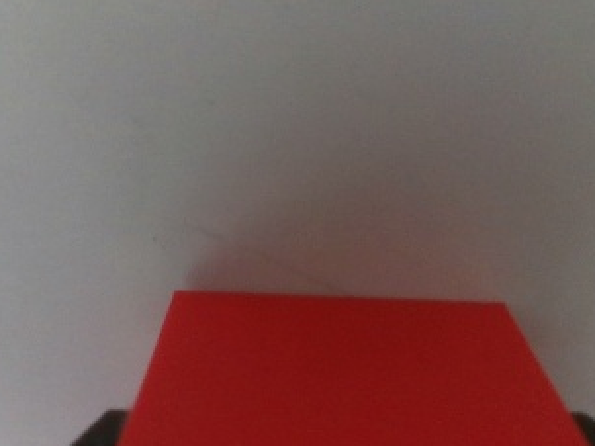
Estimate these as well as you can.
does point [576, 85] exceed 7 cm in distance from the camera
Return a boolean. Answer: True
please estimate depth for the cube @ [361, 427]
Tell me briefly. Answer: In camera coordinates, the cube @ [361, 427] has a depth of 9.5 cm.
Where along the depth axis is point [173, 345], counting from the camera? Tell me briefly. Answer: Seen from the camera, point [173, 345] lies at a depth of 11.1 cm.
